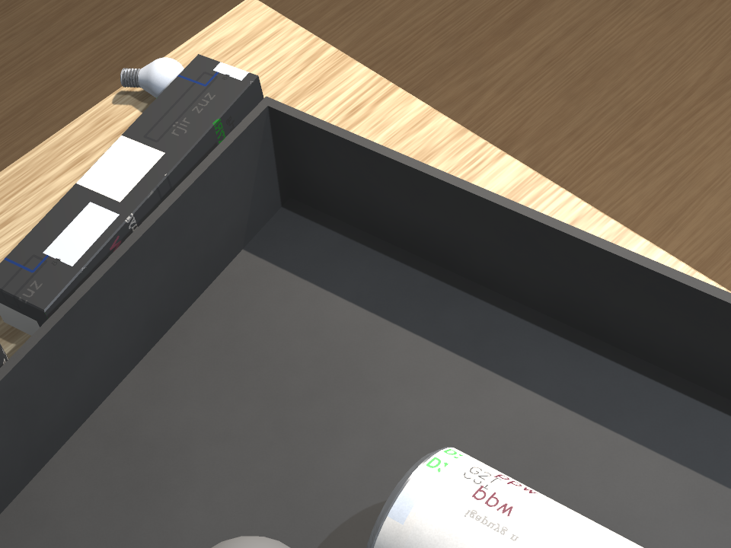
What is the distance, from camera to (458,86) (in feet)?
5.688

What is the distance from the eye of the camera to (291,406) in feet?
2.250

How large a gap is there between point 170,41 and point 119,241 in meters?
1.168

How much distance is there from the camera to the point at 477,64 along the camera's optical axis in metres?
1.755

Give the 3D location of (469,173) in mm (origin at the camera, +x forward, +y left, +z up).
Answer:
(774, -59, 57)

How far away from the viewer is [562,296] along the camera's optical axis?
2.233 ft

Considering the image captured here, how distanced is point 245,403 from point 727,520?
0.239 meters

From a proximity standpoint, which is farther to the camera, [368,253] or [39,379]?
[368,253]

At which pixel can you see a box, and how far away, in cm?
(123, 189), 74.7 cm

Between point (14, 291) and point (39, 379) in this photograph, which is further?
point (14, 291)

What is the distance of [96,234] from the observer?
72.8cm

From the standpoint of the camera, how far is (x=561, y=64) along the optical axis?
5.697ft

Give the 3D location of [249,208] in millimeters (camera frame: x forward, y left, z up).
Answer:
(744, 63, 35)

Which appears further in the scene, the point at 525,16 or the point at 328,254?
the point at 525,16

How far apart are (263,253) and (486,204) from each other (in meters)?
0.146

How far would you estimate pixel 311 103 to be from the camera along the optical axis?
825 millimetres

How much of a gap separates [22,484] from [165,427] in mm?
74

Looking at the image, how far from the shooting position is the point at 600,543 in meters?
0.543
